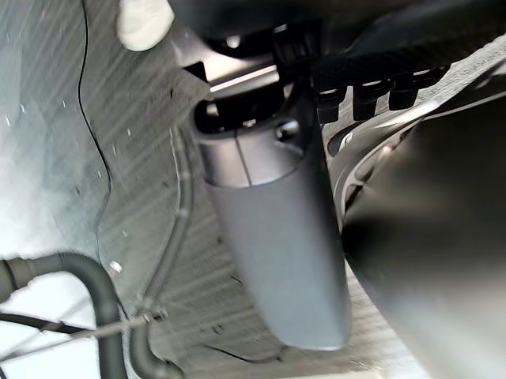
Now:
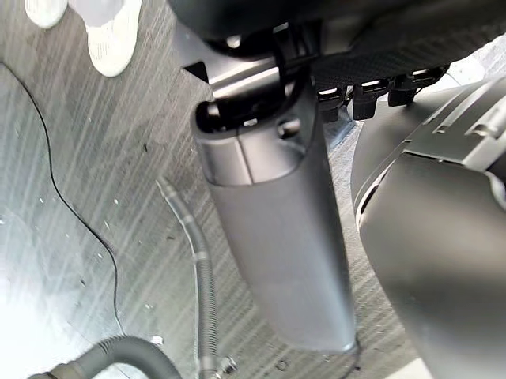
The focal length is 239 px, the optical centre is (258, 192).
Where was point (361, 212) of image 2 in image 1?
moved
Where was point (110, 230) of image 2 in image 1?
[115, 155]
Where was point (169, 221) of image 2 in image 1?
[169, 169]
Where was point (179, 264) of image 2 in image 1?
[164, 210]
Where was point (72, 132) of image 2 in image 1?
[110, 51]
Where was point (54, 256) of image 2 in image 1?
[60, 158]
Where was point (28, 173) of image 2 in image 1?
[60, 74]
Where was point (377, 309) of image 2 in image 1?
hidden
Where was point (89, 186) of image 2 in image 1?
[110, 109]
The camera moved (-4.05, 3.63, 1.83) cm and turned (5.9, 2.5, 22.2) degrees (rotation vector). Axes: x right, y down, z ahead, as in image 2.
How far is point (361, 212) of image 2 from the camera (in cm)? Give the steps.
Same point in image 1: it moved, so can't triangulate
Depth ≈ 12.8 cm
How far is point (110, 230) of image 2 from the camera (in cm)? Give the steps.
Same point in image 1: (115, 155)
Lens distortion: small
Corrected for the turn = (115, 155) rotated by (-5.9, -2.5, -22.2) degrees = (102, 239)
Parallax in y = 239 − 230 = 9 px, too small to triangulate
Depth ≈ 83.4 cm
